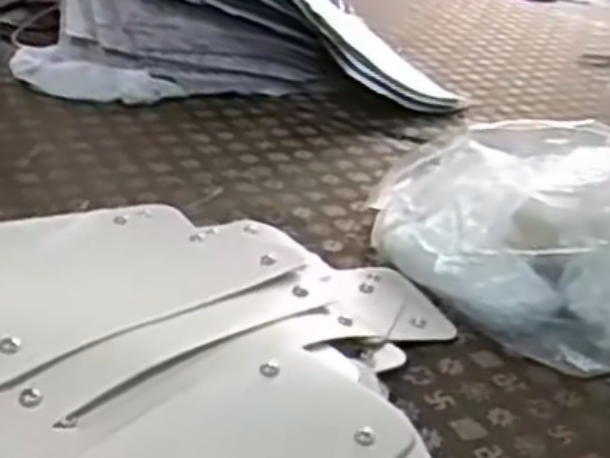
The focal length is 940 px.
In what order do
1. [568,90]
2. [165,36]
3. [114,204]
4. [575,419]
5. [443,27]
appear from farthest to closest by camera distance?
[443,27] → [568,90] → [165,36] → [114,204] → [575,419]

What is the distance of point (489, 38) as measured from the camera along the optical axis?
1554mm

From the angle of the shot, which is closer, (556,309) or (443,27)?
(556,309)

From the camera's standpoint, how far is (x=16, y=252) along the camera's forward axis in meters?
0.735

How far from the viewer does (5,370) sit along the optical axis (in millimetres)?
551

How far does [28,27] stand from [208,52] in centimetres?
25.9

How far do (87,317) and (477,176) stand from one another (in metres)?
0.385

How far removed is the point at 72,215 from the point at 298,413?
0.358 meters

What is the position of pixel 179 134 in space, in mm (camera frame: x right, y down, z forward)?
(-137, -103, 1028)

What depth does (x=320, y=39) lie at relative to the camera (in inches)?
46.14

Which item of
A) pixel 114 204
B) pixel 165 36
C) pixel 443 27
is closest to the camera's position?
pixel 114 204

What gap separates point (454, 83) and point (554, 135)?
19.06 inches

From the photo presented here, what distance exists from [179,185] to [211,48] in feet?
0.943

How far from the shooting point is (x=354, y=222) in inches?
35.55

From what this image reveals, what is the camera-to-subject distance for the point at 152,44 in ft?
3.715

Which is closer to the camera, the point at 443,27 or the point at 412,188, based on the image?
the point at 412,188

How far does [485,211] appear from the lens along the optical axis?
32.37 inches

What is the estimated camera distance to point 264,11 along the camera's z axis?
3.787 ft

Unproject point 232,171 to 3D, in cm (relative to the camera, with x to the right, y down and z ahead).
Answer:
(-7.5, -5.9, 97.2)

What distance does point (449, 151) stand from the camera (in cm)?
83.8

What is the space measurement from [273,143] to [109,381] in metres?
0.522

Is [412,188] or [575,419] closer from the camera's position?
[575,419]

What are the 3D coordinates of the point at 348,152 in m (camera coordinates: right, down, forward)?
(0.049, -0.085, 1.047)
